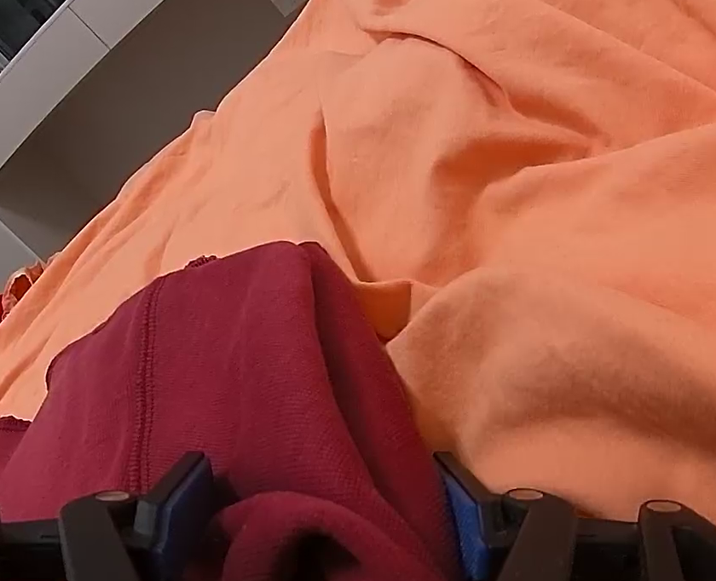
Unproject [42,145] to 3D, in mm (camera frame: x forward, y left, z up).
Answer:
(2209, 1228, 584)

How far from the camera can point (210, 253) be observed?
0.33 meters

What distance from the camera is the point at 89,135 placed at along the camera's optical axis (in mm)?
2225

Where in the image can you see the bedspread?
[694,112]

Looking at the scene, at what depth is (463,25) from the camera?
246 mm

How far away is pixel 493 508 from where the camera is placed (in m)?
0.10

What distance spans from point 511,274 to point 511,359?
21 mm

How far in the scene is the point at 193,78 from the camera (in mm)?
2162

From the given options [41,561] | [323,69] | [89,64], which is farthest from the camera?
[89,64]

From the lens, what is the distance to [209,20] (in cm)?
205.5

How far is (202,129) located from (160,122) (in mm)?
1806

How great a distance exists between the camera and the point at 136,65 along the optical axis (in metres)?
2.10

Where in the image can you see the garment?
(251, 376)

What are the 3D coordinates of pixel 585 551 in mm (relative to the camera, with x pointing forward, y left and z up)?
(87, -35, -40)

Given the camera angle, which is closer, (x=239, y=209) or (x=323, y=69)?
(x=239, y=209)

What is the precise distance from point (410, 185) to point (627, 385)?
0.429ft

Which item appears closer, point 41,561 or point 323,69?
point 41,561

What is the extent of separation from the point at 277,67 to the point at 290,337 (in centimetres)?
44.7

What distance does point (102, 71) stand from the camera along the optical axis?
2.10 metres
